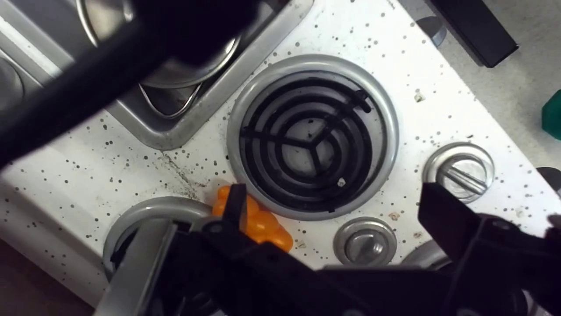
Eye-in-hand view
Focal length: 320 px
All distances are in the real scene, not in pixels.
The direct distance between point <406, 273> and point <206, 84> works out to 20 centimetres.
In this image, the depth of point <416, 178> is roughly 25 centimetres.
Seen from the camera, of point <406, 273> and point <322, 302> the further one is point <406, 273>.
